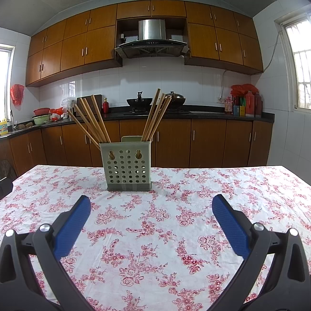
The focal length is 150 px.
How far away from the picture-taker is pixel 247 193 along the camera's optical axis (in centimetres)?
36.3

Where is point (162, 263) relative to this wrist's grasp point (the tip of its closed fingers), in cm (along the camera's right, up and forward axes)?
(1.5, -13.7, 6.1)

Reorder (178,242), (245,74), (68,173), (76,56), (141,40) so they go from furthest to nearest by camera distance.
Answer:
(245,74) → (76,56) → (141,40) → (68,173) → (178,242)

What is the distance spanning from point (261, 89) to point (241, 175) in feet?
6.441

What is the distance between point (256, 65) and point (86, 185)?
2315 millimetres

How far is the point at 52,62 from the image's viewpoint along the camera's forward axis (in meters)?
1.389

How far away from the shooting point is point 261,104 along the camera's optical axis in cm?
160.8

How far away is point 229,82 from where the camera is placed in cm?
182.6

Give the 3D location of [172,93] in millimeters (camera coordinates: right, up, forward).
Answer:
(198, 726, 1616)

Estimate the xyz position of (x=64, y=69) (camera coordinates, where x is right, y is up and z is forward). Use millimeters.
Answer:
(-1221, 1169, 1444)

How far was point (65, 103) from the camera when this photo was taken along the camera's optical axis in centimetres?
185.6

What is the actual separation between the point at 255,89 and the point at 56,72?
2853 millimetres

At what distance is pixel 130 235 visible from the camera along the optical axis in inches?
9.79

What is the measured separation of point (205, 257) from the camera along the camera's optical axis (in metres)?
0.194

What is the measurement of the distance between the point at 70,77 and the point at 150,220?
2466 mm

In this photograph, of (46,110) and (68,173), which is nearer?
(68,173)

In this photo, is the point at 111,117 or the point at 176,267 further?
the point at 111,117

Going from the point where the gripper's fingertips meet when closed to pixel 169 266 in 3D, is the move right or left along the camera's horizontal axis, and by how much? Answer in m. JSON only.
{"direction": "right", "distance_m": 0.026}

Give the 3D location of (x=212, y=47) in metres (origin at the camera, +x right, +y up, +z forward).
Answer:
(0.712, 1.334, 1.365)

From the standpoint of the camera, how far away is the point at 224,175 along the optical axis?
48.4 cm

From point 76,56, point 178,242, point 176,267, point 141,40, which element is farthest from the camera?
point 76,56

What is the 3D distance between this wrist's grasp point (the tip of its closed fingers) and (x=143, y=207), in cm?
22.3

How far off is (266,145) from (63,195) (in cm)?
211.2

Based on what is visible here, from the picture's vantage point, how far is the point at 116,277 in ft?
0.528

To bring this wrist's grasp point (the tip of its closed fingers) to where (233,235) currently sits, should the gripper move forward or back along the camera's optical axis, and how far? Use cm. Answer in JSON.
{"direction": "back", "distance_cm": 5.6}

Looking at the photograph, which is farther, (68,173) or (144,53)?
(144,53)

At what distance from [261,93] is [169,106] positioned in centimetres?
142.5
